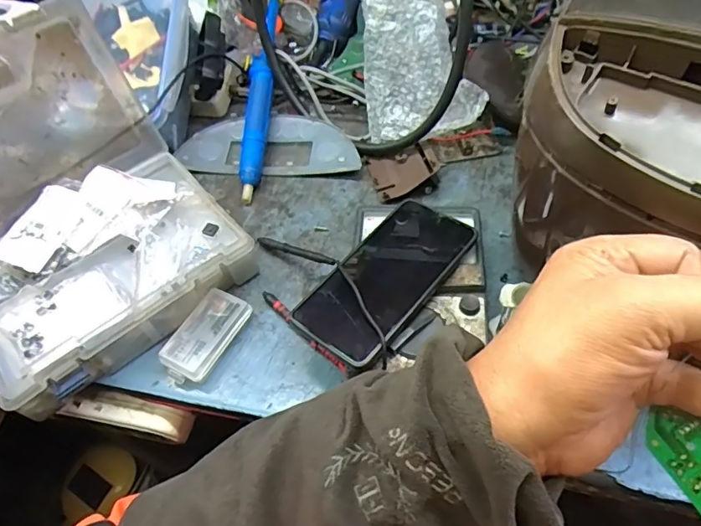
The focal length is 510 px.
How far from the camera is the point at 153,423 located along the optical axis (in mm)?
452

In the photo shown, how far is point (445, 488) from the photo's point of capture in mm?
209

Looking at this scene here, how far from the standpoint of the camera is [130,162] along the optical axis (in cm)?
53.6

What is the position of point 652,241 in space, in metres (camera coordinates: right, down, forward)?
(0.137, -0.010, 0.230)

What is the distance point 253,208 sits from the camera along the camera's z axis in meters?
0.553

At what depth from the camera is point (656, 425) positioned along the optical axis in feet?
0.846

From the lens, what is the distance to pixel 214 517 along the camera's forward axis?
0.819 feet

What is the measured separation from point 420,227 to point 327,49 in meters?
0.354

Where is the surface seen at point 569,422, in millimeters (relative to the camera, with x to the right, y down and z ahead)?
(87, 63, 201)

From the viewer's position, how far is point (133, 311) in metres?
0.416

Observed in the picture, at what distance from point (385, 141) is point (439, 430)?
1.364 feet

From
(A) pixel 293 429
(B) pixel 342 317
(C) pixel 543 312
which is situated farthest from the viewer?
(B) pixel 342 317

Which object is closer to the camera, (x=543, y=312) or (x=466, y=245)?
(x=543, y=312)

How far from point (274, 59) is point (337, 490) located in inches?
20.50

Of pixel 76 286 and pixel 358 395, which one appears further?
pixel 76 286

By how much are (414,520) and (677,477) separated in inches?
5.43

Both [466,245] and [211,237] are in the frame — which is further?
[211,237]

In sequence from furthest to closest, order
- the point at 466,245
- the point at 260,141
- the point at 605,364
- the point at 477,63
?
the point at 477,63, the point at 260,141, the point at 466,245, the point at 605,364

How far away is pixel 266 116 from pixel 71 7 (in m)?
0.215

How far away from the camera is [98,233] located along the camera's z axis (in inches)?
18.00

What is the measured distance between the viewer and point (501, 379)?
0.207 meters

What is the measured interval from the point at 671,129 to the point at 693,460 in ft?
0.557

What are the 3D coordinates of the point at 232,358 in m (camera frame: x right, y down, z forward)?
(-0.104, 0.084, 0.446)
